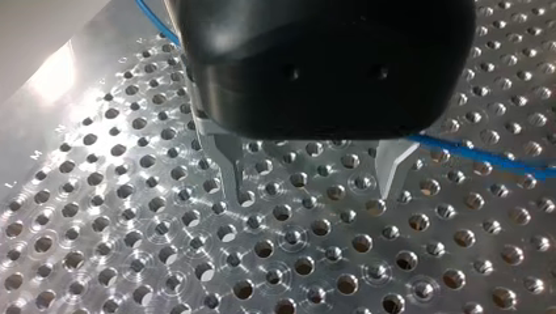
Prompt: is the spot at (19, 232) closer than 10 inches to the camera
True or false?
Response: true

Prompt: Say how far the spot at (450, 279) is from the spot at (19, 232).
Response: It's about 8.2 inches.

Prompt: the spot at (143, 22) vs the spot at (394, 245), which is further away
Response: That's the spot at (143, 22).

